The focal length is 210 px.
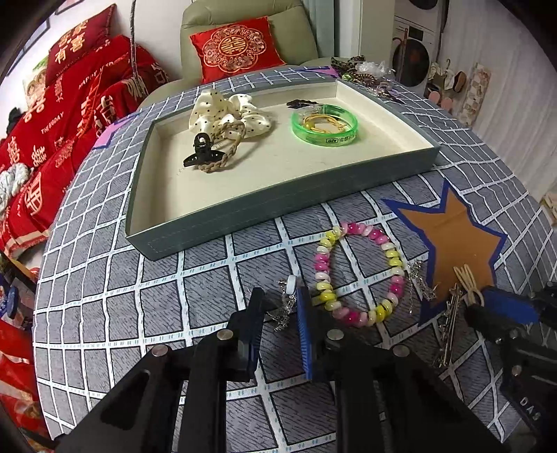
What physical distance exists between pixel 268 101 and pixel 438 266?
297 millimetres

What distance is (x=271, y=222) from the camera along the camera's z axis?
161mm

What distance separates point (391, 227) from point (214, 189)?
152 millimetres

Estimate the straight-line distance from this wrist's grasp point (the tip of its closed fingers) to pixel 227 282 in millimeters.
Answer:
36

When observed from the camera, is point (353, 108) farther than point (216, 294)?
Yes

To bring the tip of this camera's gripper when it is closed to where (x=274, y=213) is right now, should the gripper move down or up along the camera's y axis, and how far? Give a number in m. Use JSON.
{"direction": "up", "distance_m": 0.053}

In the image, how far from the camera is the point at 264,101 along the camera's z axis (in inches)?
10.54

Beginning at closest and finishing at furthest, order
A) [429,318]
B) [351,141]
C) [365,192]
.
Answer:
[429,318] < [365,192] < [351,141]

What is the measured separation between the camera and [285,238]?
0.151m

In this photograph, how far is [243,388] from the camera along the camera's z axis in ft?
0.331

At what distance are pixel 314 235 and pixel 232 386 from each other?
11.5cm

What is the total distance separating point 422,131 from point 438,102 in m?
2.196

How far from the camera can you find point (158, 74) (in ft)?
3.143

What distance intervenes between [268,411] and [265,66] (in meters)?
1.141

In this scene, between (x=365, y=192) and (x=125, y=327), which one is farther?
(x=365, y=192)

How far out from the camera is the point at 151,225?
0.522 ft

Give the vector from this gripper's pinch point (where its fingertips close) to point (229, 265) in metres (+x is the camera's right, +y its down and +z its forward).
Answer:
(-0.035, -0.017, 0.012)

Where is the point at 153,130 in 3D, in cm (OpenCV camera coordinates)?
(-17.1, -14.5, 22.4)

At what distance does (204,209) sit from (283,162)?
3.94 inches

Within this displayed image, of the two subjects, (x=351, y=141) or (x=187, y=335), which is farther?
(x=351, y=141)

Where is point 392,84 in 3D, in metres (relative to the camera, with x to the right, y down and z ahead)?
(0.275, -0.380, 0.376)

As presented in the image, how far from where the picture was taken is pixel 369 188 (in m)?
0.175

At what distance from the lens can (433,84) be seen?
50.04 inches

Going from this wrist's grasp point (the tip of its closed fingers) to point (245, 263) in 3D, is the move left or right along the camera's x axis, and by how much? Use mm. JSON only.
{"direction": "left", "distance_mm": 24}

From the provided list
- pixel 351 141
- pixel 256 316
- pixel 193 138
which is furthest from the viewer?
pixel 193 138

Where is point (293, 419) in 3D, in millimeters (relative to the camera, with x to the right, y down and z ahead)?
(7, 102, 89)

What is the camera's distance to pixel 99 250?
158 mm
